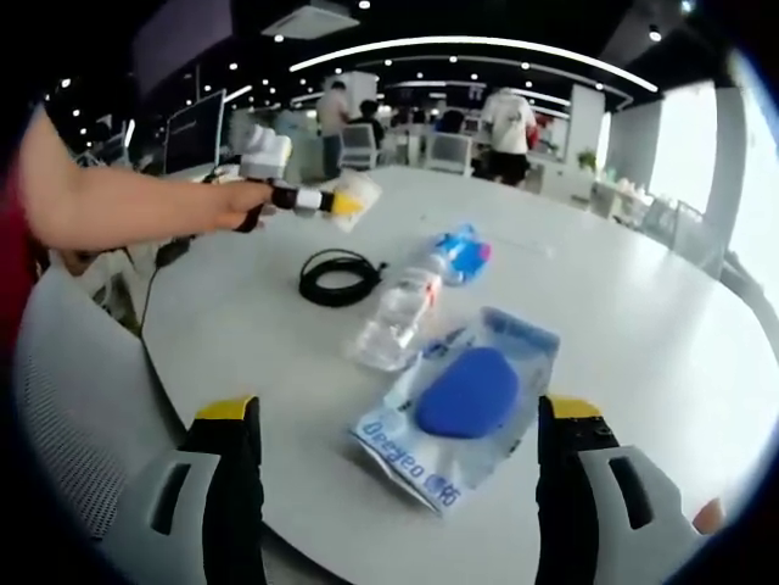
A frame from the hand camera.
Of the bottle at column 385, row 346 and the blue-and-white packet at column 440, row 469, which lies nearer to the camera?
the blue-and-white packet
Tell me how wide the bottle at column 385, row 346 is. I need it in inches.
2.0 in
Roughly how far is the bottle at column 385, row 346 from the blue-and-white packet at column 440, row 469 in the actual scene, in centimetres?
12.8 cm
